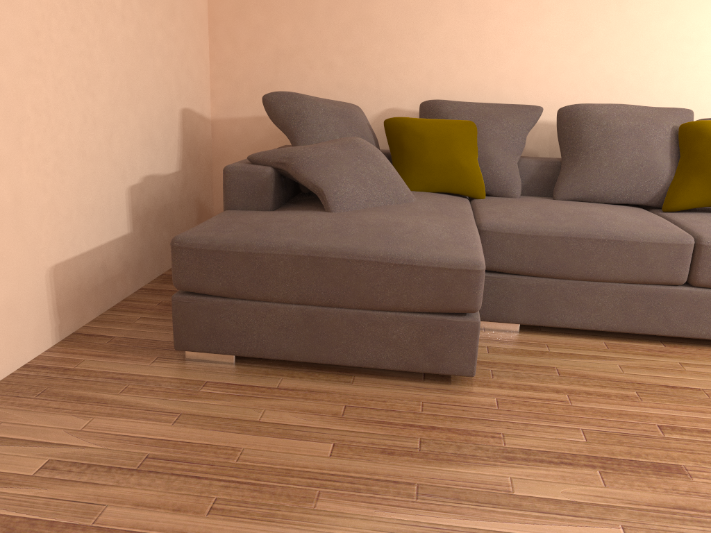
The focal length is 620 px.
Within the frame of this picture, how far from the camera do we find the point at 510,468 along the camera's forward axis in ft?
6.44

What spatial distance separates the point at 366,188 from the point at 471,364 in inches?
40.8

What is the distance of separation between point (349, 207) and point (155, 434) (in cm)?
133

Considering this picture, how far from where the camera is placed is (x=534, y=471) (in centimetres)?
195

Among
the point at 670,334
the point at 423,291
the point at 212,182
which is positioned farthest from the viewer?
the point at 212,182

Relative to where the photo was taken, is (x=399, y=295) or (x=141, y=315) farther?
(x=141, y=315)

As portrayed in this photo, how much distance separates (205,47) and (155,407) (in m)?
2.84

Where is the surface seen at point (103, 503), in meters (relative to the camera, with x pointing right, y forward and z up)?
(-0.71, 1.74, -0.67)

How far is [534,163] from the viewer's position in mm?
3782

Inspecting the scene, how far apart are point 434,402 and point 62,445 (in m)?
1.30

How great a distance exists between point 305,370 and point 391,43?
252 centimetres

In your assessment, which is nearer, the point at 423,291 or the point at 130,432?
the point at 130,432

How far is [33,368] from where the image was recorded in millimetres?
2515

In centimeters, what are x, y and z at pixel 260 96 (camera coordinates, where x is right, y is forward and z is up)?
(-67, 435, 120)

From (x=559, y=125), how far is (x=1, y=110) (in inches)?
116

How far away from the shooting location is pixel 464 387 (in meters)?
2.49

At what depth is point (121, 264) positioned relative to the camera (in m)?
3.29

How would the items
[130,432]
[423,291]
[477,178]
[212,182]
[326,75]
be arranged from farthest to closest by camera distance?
[212,182] → [326,75] → [477,178] → [423,291] → [130,432]

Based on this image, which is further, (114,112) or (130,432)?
(114,112)

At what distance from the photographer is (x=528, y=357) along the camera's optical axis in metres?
2.79

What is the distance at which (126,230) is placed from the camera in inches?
131

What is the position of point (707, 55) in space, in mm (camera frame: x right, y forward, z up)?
(2233, 3902, 1340)

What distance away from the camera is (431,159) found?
140 inches
